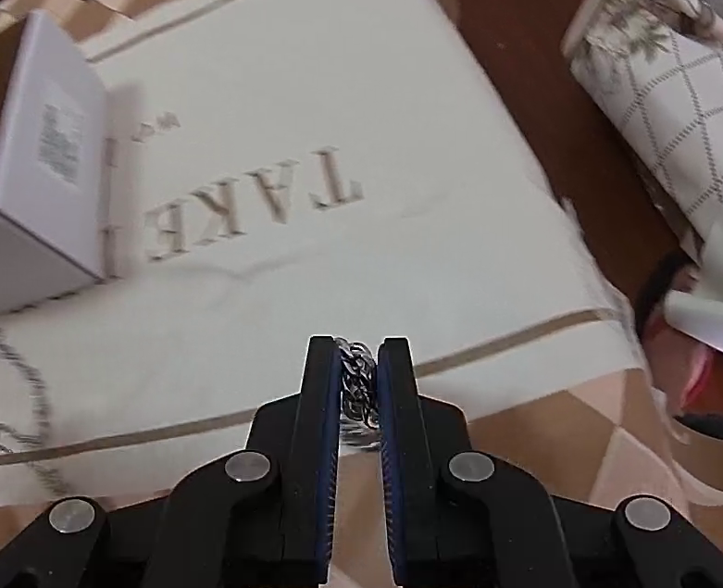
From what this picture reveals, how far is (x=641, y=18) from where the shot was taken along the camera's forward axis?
1.608ft

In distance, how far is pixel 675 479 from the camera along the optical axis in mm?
171

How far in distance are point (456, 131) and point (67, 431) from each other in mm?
213

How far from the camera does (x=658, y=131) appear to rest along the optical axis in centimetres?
47.6

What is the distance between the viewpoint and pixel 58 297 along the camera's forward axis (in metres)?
0.246

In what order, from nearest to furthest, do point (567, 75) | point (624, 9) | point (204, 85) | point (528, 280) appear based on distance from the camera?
point (528, 280)
point (204, 85)
point (624, 9)
point (567, 75)

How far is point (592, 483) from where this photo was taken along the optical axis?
0.175 metres

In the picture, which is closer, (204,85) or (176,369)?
(176,369)

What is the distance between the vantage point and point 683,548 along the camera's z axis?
0.057 m

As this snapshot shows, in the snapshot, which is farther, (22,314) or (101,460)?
(22,314)

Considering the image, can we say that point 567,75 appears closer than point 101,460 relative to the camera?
No

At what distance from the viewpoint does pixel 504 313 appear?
201mm

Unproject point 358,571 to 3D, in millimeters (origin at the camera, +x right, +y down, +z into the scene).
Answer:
(-1, 97, 183)

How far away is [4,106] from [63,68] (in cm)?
7.0

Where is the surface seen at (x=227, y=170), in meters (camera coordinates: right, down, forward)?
(-0.060, -0.054, 0.247)

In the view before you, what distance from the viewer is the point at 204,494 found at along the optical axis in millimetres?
72

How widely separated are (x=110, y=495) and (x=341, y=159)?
6.77 inches

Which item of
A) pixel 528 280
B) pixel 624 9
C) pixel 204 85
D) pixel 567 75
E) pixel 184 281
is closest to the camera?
pixel 528 280

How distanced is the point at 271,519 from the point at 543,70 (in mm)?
811

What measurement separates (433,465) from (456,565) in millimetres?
17

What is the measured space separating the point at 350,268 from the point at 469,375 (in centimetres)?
6.1

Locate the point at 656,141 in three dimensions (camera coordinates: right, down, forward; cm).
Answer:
(28.5, -13.8, 48.3)

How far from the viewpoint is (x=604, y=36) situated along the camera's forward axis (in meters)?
0.507
